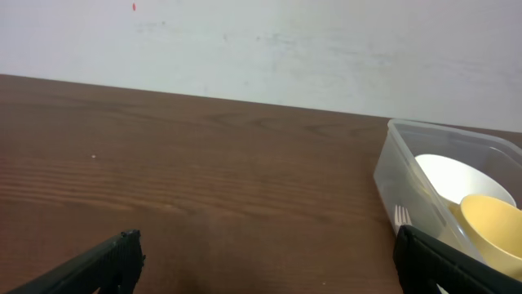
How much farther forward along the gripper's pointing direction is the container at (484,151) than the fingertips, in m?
approximately 0.281m
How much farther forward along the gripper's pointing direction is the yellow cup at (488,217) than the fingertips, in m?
approximately 0.137m
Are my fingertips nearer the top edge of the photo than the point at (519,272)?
yes
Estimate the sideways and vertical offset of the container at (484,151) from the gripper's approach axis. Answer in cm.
33.4cm to the right / 10.6cm down
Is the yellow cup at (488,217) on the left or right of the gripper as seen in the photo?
right
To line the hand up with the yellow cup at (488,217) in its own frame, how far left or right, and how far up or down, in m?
0.229m to the right / 0.108m down
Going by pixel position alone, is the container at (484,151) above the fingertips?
yes
